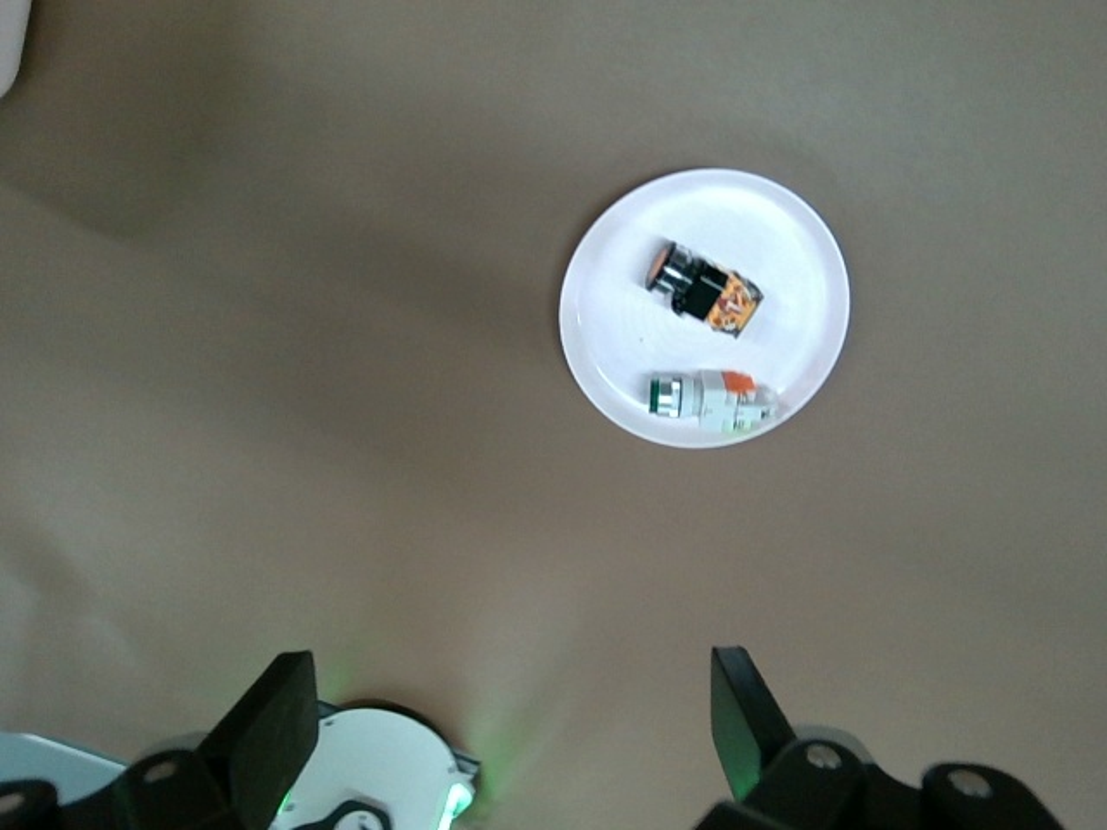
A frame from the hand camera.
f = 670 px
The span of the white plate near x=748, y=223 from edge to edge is 7.3in.
